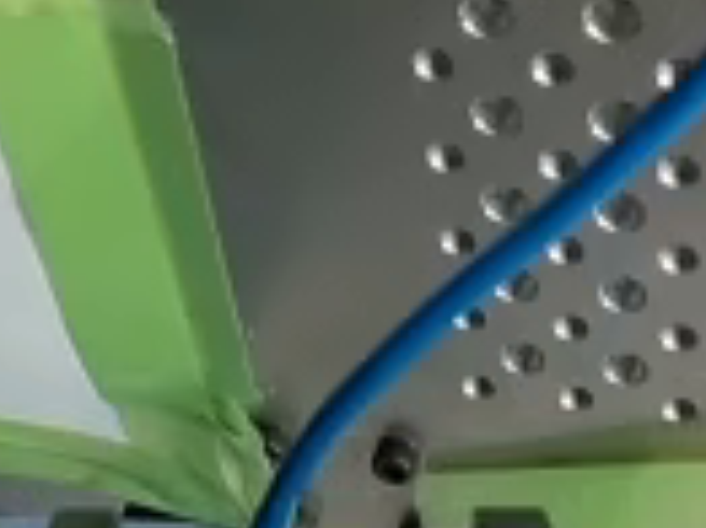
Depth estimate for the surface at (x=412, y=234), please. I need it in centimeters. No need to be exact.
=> 31cm.
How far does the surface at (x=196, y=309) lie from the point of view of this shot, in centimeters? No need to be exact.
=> 35cm.
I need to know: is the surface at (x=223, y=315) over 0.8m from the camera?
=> No.
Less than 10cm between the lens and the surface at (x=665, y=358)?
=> No.
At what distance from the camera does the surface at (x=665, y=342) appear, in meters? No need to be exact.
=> 0.31m.
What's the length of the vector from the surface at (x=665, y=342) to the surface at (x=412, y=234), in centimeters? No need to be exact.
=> 5cm.
